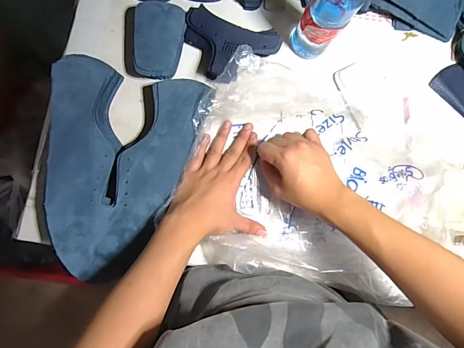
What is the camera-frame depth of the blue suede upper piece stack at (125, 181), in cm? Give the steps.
Opposite edges: (99, 59), (99, 282)
True size across the view ≈ 31.4 cm
Size in the image = 282 − 59 = 223 px
Focal length ≈ 340 px
Depth = focal length × true size ÷ size in the image = 340 × 31.4 ÷ 223 = 47.9 cm
